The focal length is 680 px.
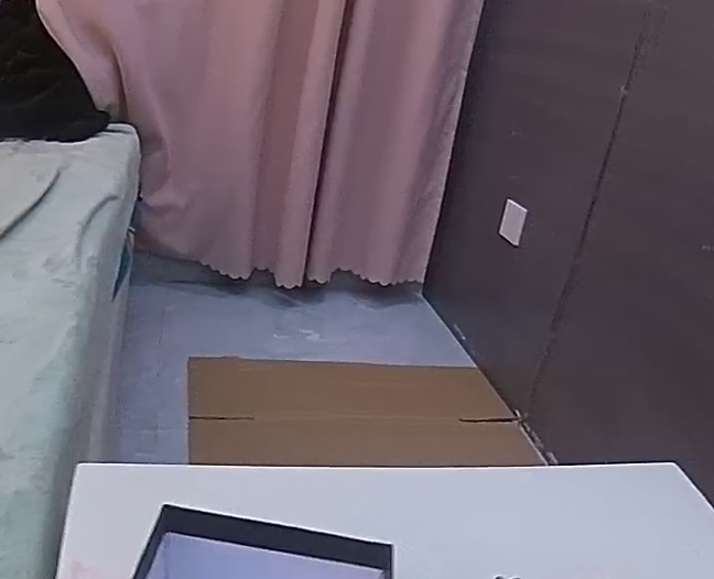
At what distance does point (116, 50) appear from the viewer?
56.98 inches

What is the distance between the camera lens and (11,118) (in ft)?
4.330

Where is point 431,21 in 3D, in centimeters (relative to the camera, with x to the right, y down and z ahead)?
(17.8, -69.6, 162.9)

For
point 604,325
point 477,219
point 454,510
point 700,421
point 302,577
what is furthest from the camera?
point 477,219

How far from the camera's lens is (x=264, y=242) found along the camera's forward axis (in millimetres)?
1807

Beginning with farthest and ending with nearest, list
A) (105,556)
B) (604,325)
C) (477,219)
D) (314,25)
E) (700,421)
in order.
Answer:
(477,219) > (314,25) > (604,325) > (700,421) > (105,556)

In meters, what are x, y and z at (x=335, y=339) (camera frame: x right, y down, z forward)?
(-0.052, 0.123, 1.664)

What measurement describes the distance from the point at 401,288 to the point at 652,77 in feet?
3.638

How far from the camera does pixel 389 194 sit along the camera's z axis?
1787 millimetres

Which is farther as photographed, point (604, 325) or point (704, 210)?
point (604, 325)

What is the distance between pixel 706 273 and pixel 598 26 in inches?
23.56

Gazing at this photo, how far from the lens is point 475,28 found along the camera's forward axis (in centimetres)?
170.7

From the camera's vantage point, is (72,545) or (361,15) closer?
(72,545)

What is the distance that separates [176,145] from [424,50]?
2.170 feet

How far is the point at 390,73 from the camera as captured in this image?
1.678 m

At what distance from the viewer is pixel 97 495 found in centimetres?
36.3

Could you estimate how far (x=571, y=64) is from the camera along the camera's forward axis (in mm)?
1334

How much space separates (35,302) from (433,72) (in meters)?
1.306

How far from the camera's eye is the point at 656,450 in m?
0.990

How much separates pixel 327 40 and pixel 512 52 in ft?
1.448

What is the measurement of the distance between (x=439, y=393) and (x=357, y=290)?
59.7 centimetres

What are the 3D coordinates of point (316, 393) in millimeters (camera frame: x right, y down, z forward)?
(-85, 218, 1412)
